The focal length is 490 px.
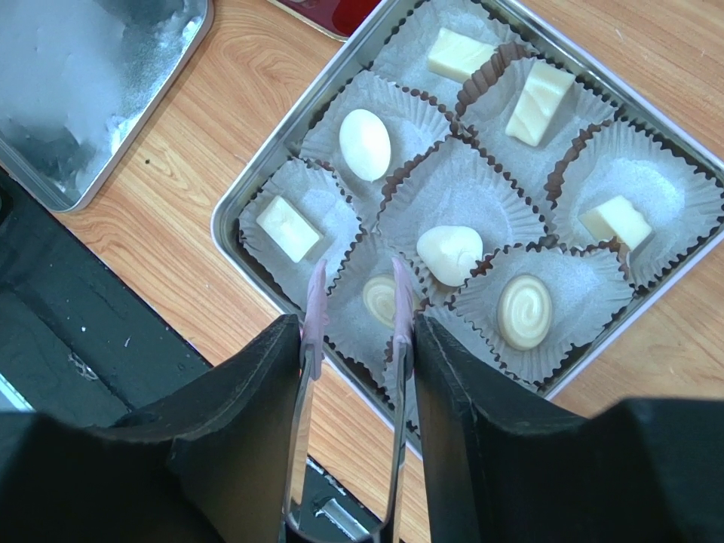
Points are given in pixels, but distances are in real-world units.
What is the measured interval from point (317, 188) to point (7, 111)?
261mm

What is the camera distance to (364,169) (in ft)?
0.873

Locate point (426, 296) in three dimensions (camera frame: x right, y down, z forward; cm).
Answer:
(3.3, 1.3, 25.3)

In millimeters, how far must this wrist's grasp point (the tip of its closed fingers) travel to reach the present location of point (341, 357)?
109

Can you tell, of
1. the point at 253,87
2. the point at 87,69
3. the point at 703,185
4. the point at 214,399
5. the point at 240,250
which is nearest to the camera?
the point at 214,399

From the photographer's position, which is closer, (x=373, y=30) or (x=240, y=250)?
(x=373, y=30)

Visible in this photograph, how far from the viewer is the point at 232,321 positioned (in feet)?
1.024

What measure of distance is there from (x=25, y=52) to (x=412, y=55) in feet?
0.952

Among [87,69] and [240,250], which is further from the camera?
[87,69]

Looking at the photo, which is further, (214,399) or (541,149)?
(541,149)

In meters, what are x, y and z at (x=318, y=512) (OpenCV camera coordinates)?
(-0.027, 0.147, 0.296)

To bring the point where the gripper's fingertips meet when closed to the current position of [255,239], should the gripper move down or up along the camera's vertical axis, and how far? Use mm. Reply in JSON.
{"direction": "up", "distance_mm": 35}

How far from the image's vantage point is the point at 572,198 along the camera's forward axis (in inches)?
9.29

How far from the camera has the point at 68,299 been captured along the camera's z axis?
341 mm

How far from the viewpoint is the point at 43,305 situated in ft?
1.132

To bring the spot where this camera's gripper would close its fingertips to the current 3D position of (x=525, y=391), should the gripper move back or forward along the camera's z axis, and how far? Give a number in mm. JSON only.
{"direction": "back", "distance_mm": 64}

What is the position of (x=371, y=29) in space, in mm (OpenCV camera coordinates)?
(5, -120, 241)

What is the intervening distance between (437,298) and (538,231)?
0.059m

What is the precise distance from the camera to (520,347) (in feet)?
0.784

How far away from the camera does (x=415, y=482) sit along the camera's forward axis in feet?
0.932

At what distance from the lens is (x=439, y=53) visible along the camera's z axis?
257 millimetres

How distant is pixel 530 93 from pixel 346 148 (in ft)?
0.319

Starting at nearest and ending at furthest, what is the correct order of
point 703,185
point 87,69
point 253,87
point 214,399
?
1. point 214,399
2. point 703,185
3. point 253,87
4. point 87,69

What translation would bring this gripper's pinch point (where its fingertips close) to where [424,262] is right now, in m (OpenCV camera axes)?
(0.035, -0.021, 0.107)

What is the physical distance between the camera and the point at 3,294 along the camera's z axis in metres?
0.353

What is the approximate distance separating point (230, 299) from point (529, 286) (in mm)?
182

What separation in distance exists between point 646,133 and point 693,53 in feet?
0.222
